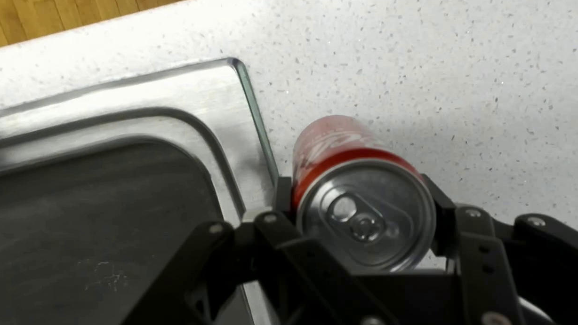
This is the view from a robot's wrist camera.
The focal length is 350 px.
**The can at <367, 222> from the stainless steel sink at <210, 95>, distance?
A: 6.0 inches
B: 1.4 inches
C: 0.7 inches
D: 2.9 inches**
A: 6.0 inches

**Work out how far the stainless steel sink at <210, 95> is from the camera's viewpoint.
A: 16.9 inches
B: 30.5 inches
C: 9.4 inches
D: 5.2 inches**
C: 9.4 inches

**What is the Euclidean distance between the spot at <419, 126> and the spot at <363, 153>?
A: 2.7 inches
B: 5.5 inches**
B: 5.5 inches

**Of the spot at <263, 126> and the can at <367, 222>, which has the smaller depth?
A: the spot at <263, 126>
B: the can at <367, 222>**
B: the can at <367, 222>

